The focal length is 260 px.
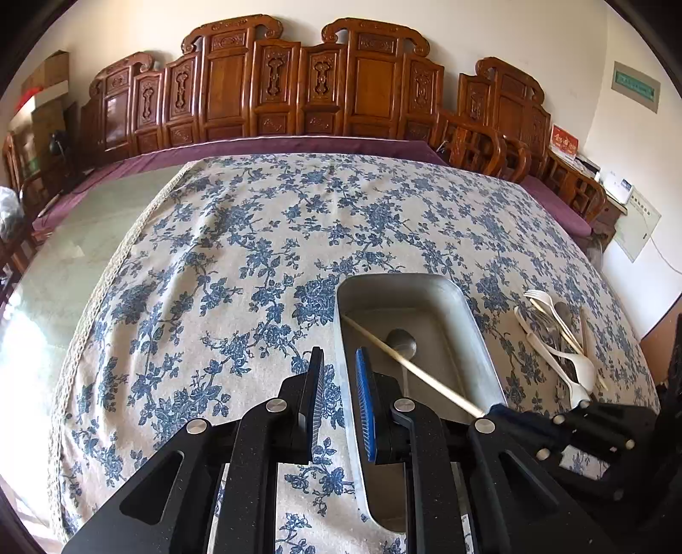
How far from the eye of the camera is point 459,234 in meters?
0.399

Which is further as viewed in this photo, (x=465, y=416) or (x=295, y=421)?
(x=465, y=416)

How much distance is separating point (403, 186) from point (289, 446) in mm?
518

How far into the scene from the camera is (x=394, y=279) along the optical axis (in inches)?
9.66

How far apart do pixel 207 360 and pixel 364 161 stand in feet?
1.771

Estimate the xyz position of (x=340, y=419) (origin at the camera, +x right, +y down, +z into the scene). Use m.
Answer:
(0.000, 0.108, 0.200)

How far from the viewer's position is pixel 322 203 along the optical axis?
0.420 m

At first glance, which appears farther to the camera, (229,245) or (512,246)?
(512,246)

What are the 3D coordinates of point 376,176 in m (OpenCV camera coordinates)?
(0.075, -0.238, 0.509)

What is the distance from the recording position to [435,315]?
0.273 meters

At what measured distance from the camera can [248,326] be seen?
25.3 centimetres

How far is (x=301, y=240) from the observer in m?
0.348

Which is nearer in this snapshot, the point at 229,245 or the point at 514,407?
the point at 514,407

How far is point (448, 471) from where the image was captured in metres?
0.051

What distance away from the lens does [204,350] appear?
22.8 centimetres

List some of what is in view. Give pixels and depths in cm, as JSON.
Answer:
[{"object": "pale chopstick", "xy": [410, 367], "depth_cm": 22.4}, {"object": "metal spoon", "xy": [400, 341], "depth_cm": 25.2}]

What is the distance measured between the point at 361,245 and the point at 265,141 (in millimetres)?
920

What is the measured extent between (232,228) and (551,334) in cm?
47.3
